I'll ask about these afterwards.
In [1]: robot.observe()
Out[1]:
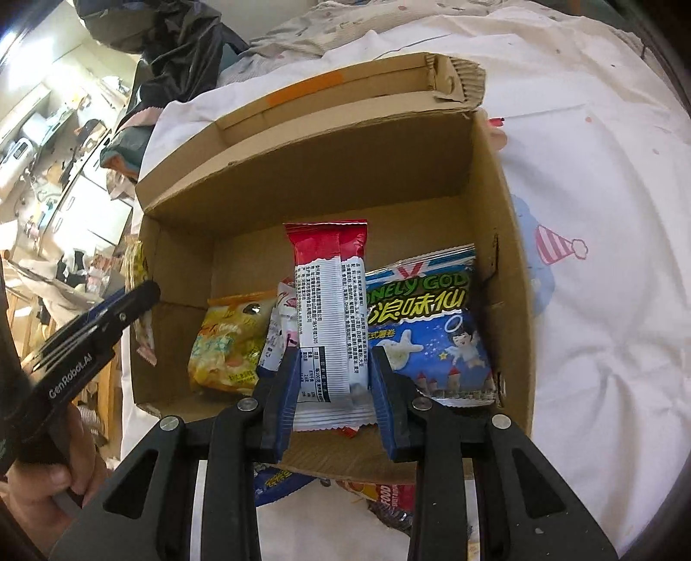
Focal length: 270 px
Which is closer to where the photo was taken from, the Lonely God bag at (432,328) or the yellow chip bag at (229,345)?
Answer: Lonely God bag
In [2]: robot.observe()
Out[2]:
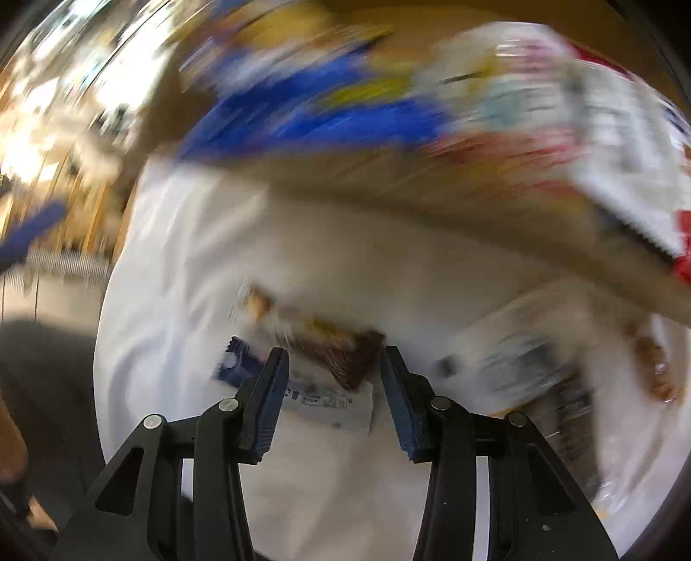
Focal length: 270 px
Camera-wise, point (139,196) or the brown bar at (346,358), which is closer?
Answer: brown bar at (346,358)
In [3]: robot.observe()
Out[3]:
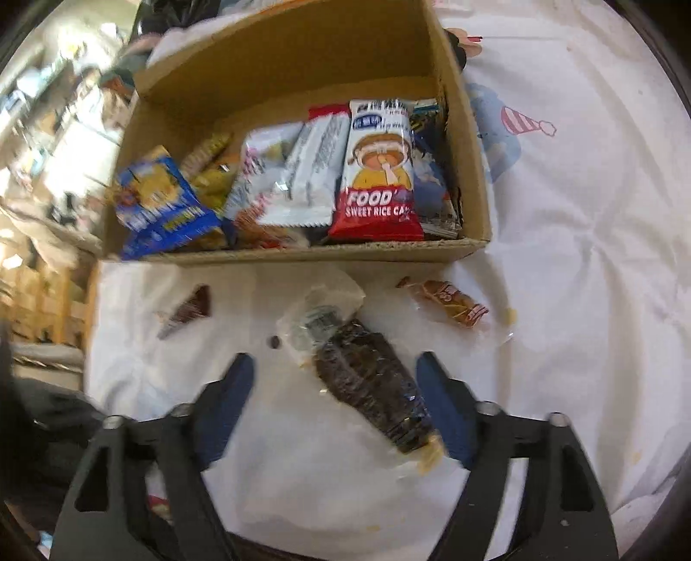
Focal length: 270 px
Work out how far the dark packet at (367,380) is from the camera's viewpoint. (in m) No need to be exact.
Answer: 0.16
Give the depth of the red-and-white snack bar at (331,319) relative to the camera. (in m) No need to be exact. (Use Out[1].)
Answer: 0.12
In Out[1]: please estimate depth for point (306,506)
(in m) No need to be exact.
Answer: 0.17
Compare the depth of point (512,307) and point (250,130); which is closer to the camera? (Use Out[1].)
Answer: point (512,307)
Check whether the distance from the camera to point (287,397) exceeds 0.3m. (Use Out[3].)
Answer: no
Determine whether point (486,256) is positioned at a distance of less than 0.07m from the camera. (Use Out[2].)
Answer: no
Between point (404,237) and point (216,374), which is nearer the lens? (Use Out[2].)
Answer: point (404,237)
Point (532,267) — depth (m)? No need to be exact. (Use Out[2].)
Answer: 0.10
